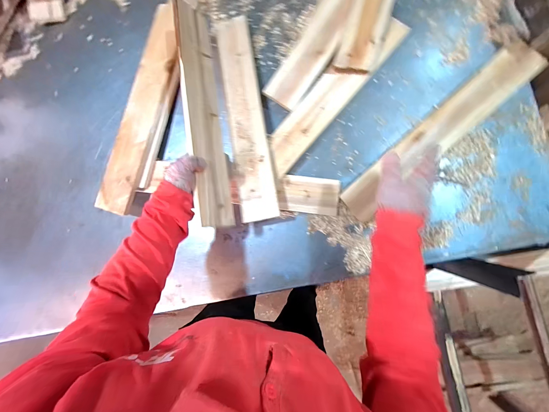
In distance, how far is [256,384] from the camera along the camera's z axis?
0.710ft

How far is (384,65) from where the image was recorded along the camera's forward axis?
1.735 feet

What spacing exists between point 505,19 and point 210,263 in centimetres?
83.8

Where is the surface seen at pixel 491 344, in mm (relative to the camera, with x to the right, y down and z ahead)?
(784, 502, 856)

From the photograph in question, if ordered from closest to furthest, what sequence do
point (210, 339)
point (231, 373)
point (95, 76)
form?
point (231, 373) < point (210, 339) < point (95, 76)

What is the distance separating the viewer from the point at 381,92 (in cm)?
52.9

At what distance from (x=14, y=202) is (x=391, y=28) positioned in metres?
1.004

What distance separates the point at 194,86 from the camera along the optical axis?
18.32 inches

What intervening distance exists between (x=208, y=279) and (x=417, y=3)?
2.568 feet

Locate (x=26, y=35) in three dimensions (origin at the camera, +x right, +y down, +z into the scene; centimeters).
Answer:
(-67.6, -46.4, 64.4)

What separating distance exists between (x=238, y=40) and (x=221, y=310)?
0.736 metres

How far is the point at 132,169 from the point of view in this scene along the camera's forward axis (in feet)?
1.798

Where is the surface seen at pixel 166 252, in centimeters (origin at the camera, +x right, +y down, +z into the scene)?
(-17.6, 7.6, 38.5)

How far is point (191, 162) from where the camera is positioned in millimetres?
398

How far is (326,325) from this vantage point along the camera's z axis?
1.177 m

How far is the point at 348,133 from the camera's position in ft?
1.748

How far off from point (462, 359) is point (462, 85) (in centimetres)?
94.5

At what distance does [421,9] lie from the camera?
1.730 ft

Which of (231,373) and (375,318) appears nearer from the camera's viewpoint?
(231,373)

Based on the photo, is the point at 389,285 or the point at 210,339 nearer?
the point at 210,339

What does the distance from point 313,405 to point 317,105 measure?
511 millimetres

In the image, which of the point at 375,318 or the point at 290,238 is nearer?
the point at 375,318

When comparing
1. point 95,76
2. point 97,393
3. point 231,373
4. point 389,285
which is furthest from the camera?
point 95,76
